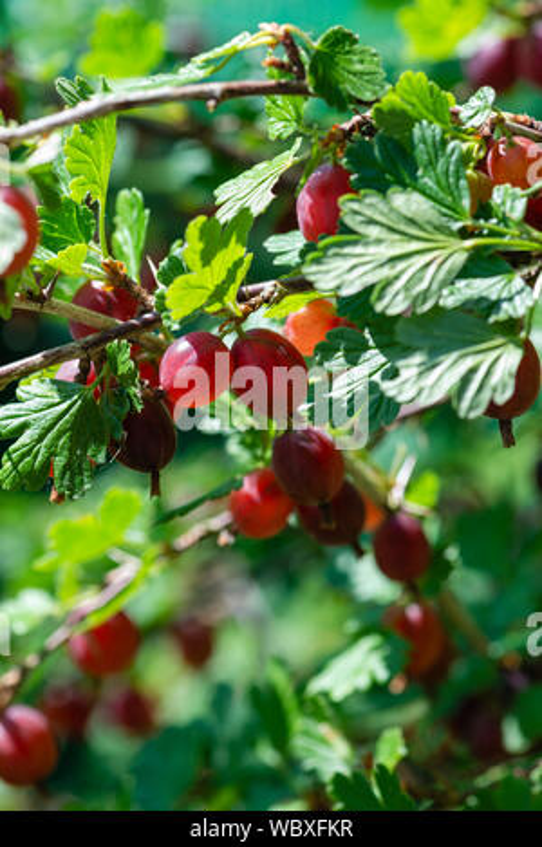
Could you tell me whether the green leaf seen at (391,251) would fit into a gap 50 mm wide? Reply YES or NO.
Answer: YES.
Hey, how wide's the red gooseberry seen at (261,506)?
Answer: 18 mm.
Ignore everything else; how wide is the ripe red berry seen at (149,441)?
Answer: 12 mm.
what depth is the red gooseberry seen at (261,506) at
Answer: 406 mm.
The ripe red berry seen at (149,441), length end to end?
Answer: 22 mm.
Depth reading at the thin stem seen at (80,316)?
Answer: 336 mm.
